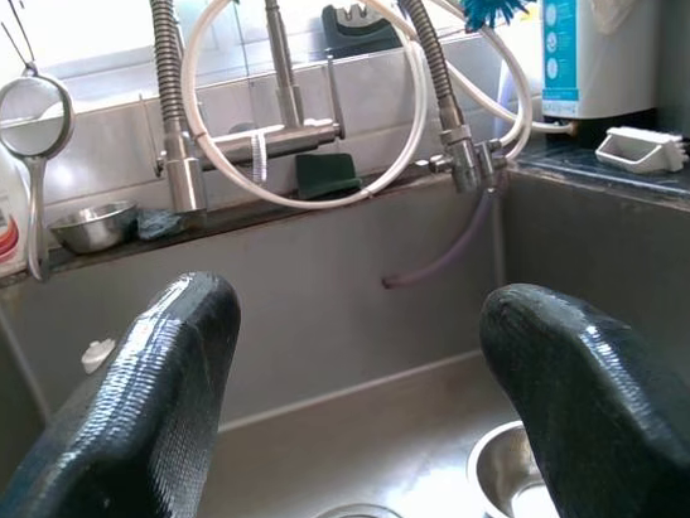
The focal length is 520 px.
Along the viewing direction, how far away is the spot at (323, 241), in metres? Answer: 0.521 metres
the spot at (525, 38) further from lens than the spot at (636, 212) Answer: Yes
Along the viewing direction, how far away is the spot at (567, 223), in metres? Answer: 0.444 metres
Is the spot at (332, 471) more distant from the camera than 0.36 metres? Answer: Yes
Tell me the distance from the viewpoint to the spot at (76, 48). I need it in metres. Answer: 0.551 metres
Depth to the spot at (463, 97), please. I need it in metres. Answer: 0.511 metres
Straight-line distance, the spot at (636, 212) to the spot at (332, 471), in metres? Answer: 0.343 metres
